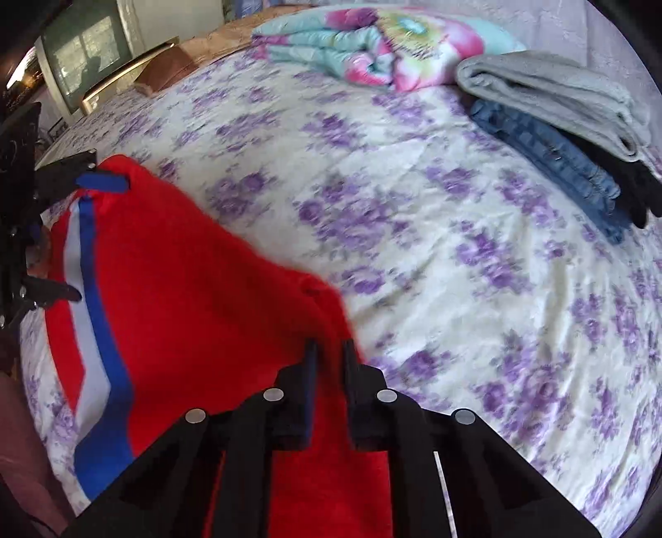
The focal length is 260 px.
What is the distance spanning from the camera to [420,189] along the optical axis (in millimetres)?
171

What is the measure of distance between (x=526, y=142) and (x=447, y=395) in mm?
276

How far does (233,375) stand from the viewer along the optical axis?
0.112m

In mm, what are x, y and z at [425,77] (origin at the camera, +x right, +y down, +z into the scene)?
(108, -236, 209)

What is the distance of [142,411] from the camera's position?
100 mm

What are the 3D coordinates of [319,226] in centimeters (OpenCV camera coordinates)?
(-0.8, -3.5, 15.8)

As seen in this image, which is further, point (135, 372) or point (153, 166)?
point (153, 166)

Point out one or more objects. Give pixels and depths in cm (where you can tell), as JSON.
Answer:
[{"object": "red pants", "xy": [186, 269], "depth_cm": 13.4}, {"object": "rolled flowered quilt", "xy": [372, 45]}]

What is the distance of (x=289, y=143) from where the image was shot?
17.8 centimetres

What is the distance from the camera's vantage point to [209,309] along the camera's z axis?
12.7cm

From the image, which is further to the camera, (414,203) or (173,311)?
(414,203)

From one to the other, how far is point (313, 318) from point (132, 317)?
4.43 inches

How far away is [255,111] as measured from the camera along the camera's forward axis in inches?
8.89

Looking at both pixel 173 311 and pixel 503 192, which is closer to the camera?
pixel 173 311

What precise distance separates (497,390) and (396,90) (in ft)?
0.993

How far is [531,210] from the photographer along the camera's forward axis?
0.162 meters

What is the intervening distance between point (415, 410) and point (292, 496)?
7.4 centimetres

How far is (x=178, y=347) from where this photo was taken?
0.117 m
